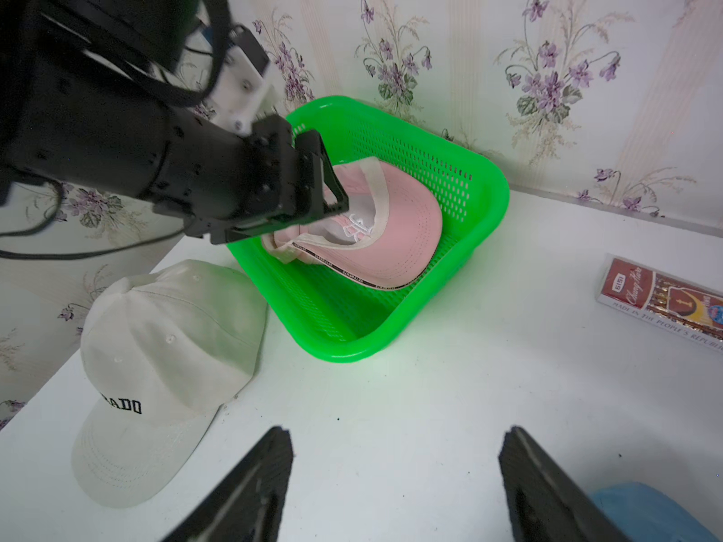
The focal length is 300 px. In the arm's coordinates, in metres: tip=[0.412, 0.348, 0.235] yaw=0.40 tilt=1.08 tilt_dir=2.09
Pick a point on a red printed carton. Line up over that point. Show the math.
Red printed carton: pixel (714, 313)
Spot straight below the gripper: (443, 477)
Gap right in the image: about 0.264 m
Gap up in the image: about 0.122 m
Image right, in the arm's axes = (cos(yaw), sin(yaw)) = (cos(0.40), sin(0.40)) = (0.921, 0.389)
Image up, in the arm's axes = (-sin(yaw), cos(yaw)) = (-0.389, 0.921)
Move = gap right * image right + gap up * image up = 0.264 * (0.921, 0.389) + 0.122 * (-0.389, 0.921) = (0.196, 0.215) m
Goal = tip + move = (0.412, 0.348) + (0.196, 0.215) = (0.608, 0.563) m
Distance to move = sqrt(0.196^2 + 0.215^2) = 0.291 m
Already lined up (within 0.02 m)? 0.291 >= 0.02, so no
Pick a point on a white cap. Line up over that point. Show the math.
White cap: pixel (165, 347)
Spot straight below the gripper: (443, 477)
Gap right in the image: about -0.262 m
Gap up in the image: about 0.097 m
Image right, in the arm's axes = (cos(yaw), sin(yaw)) = (cos(0.40), sin(0.40)) = (0.921, 0.389)
Image up, in the arm's axes = (-sin(yaw), cos(yaw)) = (-0.389, 0.921)
Move = gap right * image right + gap up * image up = -0.262 * (0.921, 0.389) + 0.097 * (-0.389, 0.921) = (-0.279, -0.013) m
Goal = tip + move = (0.412, 0.348) + (-0.279, -0.013) = (0.133, 0.335) m
Distance to move = sqrt((-0.279)^2 + (-0.013)^2) = 0.279 m
Already lined up (within 0.02 m)? 0.279 >= 0.02, so no
